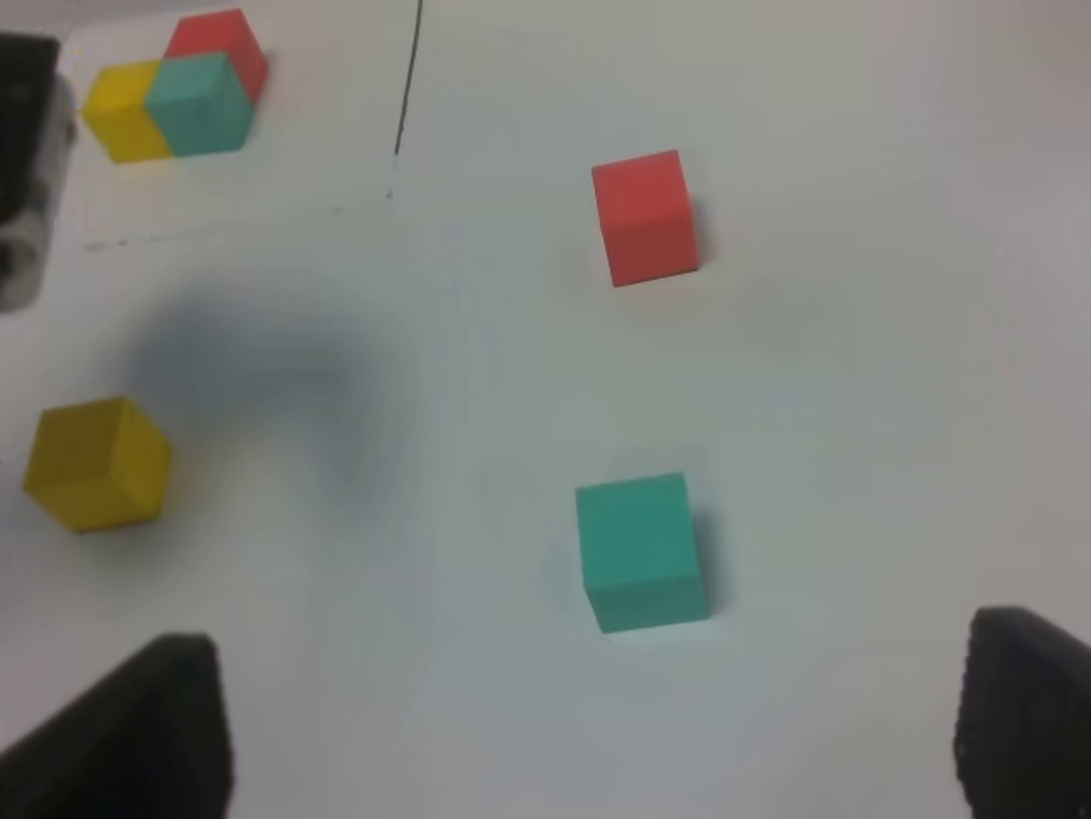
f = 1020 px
Between the red block seen at (643, 214) and the template seen at (171, 94), what's the distance in centimetres? Leave out the unit.
29.0
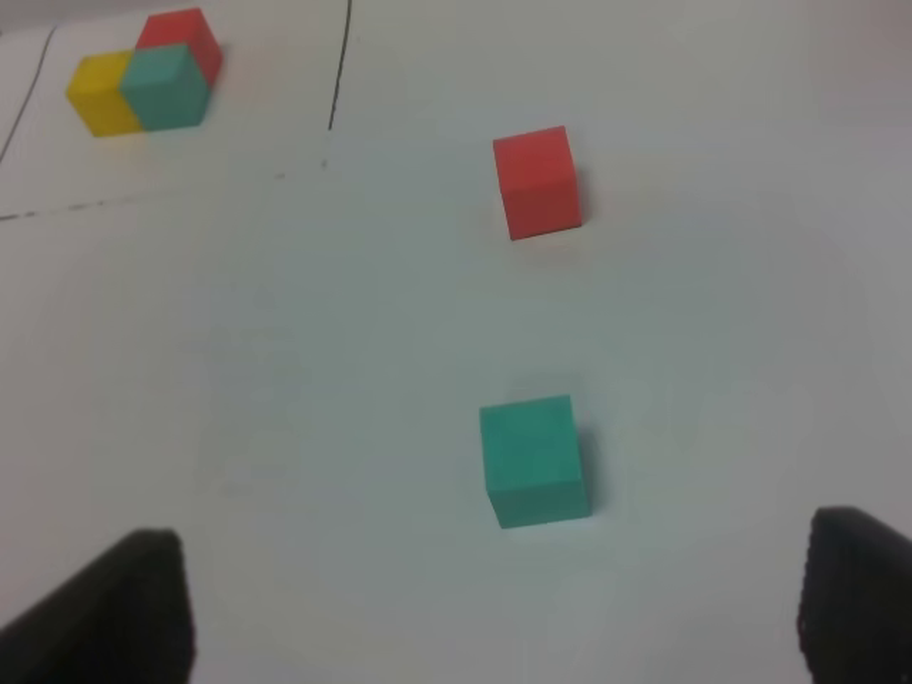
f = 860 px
Between the red block seen at (537, 181) and the teal block seen at (535, 459), what's the distance in centimetres? Leave out the unit.
16.4
